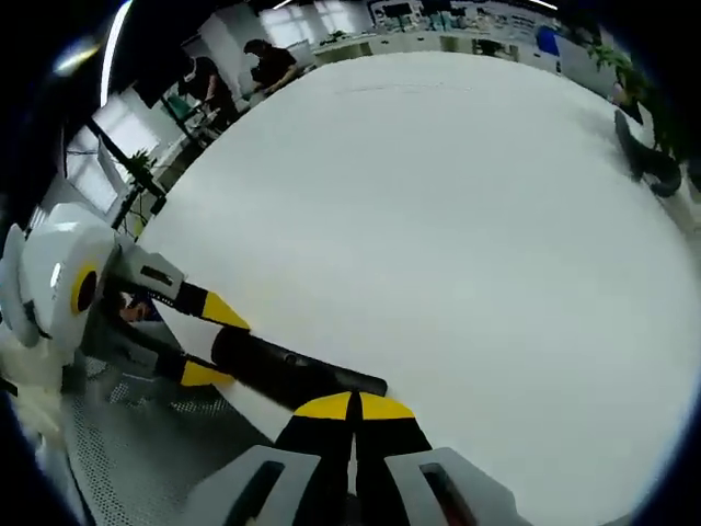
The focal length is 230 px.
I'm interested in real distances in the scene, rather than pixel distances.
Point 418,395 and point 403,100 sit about 0.42m from each other.
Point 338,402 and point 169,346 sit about 0.14m from each other.
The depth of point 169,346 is 0.13m.
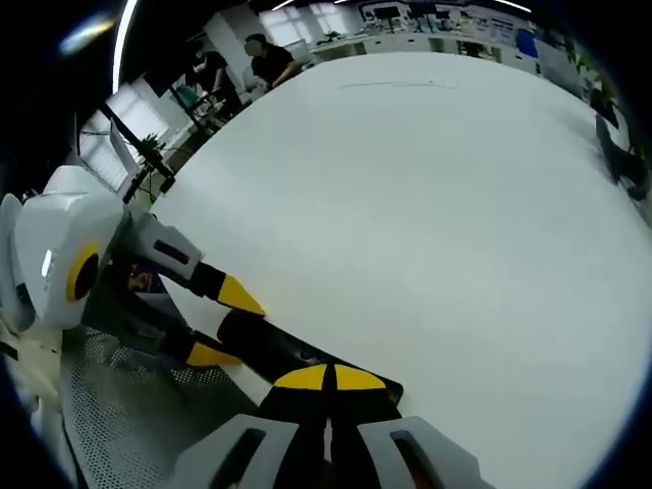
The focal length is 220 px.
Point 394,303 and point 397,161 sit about 0.15m from each other.
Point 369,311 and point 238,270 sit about 0.14m from each other.
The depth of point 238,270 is 0.21m.
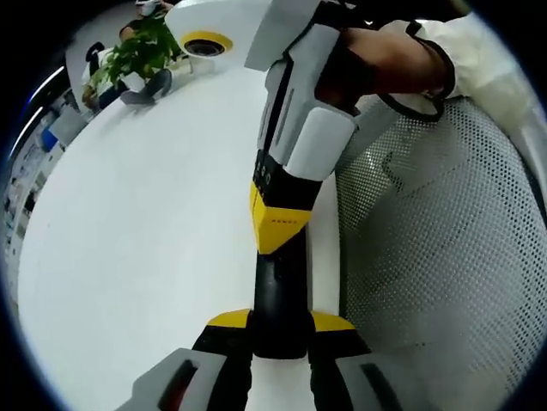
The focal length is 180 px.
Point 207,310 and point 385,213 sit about 0.17m from each other.
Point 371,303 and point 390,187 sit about 0.11m from each other.
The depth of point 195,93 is 0.36m.
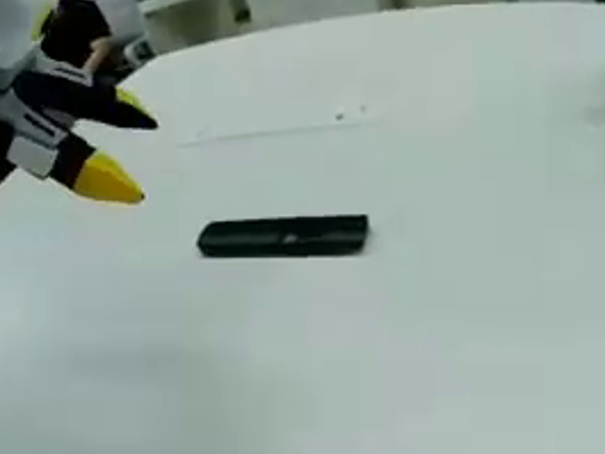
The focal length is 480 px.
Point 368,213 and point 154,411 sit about 0.23m from each other.
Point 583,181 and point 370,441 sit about 0.29m from each other.
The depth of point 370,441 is 0.24m.
